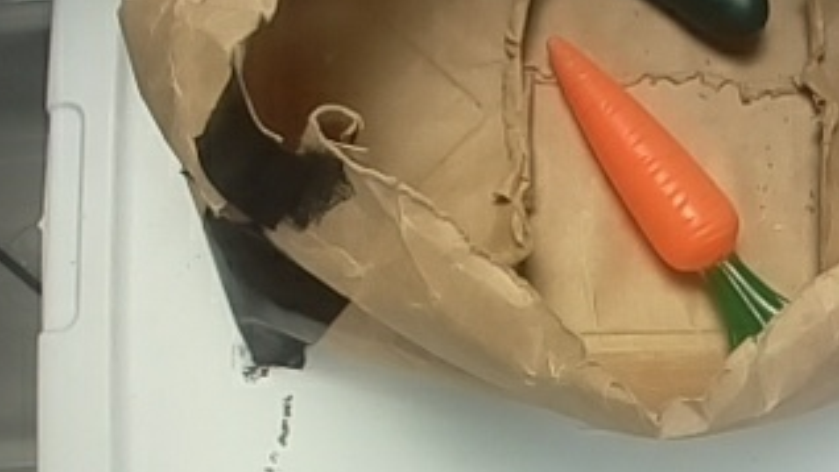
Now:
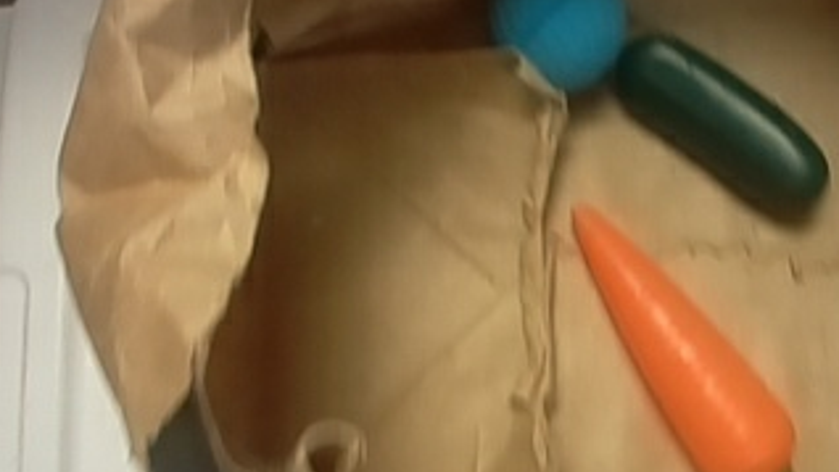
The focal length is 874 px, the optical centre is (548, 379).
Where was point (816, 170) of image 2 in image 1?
[758, 3]
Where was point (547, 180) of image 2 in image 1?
[525, 16]
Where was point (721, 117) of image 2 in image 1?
out of view
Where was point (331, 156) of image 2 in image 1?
[341, 2]
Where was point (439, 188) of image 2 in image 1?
[434, 27]
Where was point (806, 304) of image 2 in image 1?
[753, 123]
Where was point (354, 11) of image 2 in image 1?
out of view
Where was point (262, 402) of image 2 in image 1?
hidden
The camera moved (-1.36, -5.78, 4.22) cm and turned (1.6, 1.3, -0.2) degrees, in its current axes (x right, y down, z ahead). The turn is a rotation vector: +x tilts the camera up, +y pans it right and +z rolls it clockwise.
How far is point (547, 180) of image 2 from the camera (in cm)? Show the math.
Match in image 1: (525, 16)
Lens distortion: small
With the camera's turn undone = (525, 16) rotated by (-1.6, -1.3, 0.2) degrees = (507, 44)
Shift in y = 44 - 180 = -136 px
Pixels from centre = 44 - 379 = -335 px
Depth = (focal length * move down - pixels from centre * move ahead) / shift = (874 * (-5.78) - (-335) * 4.22) / (-136) = (-5051.72 - (-1413.7)) / (-136) = -3638.02 / (-136) = 26.8 cm
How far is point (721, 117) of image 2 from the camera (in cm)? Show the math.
Match in image 1: out of view, so can't triangulate
Depth ≈ 25.6 cm
